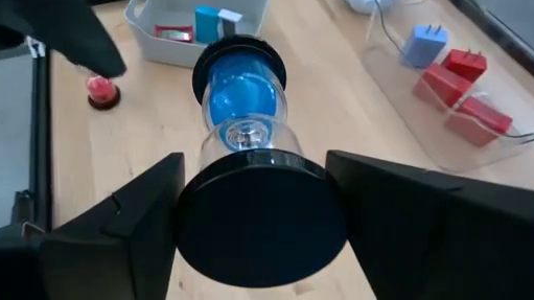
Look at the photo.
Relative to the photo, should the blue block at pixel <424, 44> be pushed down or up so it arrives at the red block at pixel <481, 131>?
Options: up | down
down
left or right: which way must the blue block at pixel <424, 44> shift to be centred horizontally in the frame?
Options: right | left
left
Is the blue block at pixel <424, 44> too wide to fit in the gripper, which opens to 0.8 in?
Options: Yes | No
Yes
